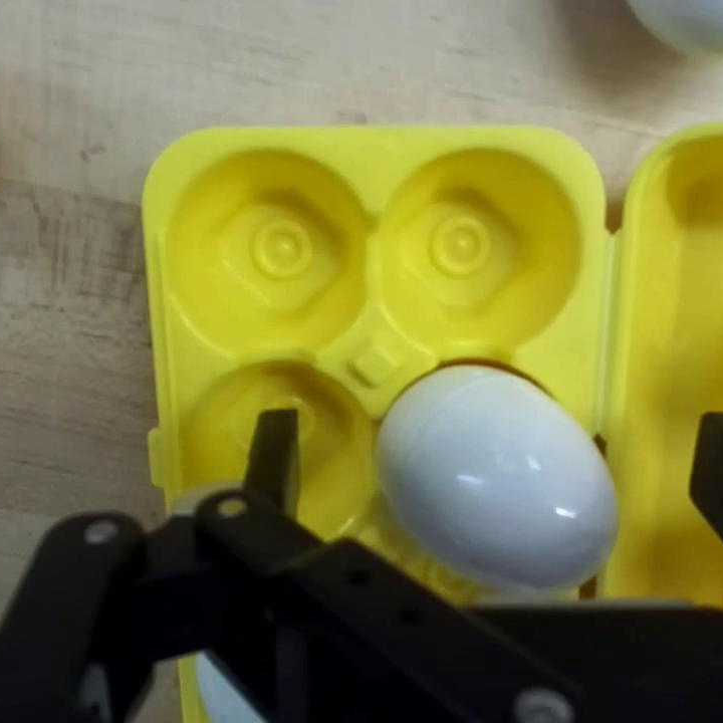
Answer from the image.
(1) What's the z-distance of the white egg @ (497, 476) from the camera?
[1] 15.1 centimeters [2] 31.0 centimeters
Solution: 1
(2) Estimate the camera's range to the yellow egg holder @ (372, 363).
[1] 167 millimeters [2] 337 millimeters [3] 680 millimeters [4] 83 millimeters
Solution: 1
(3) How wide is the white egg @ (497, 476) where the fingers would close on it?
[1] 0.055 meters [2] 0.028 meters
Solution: 1
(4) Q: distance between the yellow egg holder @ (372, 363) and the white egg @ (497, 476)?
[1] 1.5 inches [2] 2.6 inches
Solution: 1
